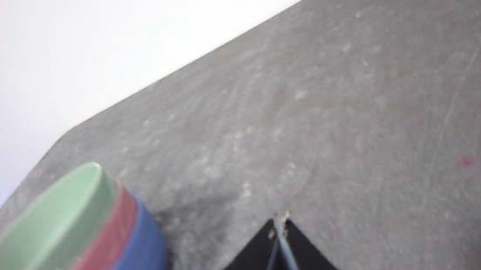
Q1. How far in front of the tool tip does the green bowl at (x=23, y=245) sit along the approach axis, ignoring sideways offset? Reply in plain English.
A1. About 190 mm along the axis.

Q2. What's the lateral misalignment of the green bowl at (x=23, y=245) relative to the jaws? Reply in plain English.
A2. It comes to 232 mm left.

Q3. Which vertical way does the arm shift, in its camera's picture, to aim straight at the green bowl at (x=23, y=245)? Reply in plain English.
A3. In the picture, down.

